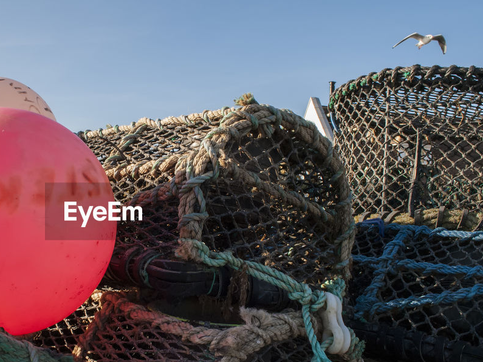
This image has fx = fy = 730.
The depth of the lobster pot at [229, 192] is 4.7 feet.
The width of the lobster pot at [229, 192] is 1.6 feet.
